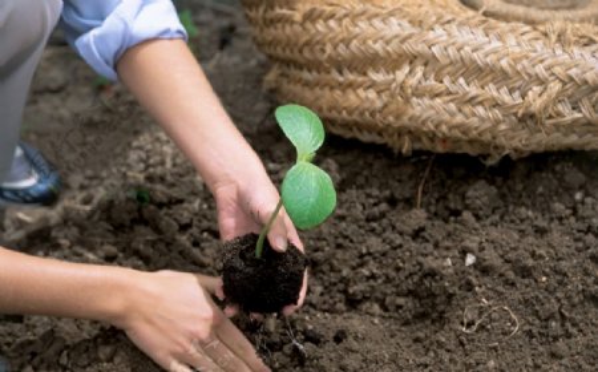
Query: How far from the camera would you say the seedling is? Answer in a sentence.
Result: The seedling is at a depth of 1.23 metres.
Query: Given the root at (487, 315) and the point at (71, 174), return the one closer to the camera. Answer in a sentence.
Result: Between the root at (487, 315) and the point at (71, 174), the one more in the foreground is the root at (487, 315).
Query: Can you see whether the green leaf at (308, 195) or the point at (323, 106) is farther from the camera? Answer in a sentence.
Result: Of the pair the green leaf at (308, 195) and the point at (323, 106), the one farther out is the point at (323, 106).
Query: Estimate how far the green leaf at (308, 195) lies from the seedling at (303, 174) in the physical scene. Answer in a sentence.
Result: The distance from the seedling at (303, 174) to the green leaf at (308, 195) is 0.02 metres.
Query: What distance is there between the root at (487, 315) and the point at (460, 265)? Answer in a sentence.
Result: Measured point to point, the root at (487, 315) and the point at (460, 265) are 0.08 metres apart.
